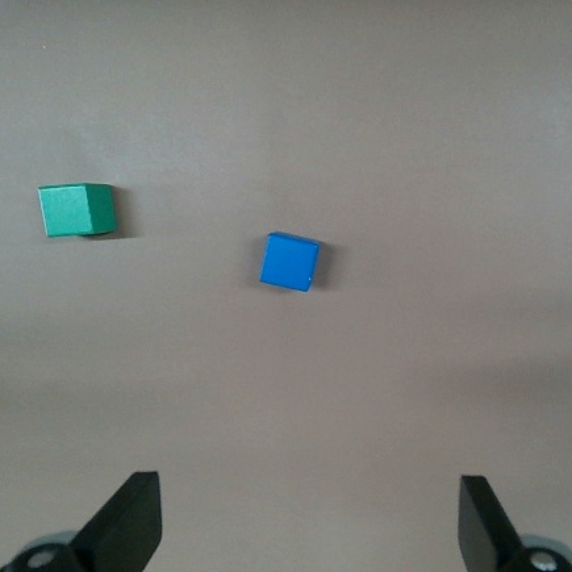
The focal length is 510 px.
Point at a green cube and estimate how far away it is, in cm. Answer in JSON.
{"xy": [75, 209], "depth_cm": 50.2}
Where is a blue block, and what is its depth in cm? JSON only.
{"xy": [288, 264], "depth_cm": 50.5}
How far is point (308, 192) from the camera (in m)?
0.539
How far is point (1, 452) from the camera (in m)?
0.609
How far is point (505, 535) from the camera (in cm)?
11.6
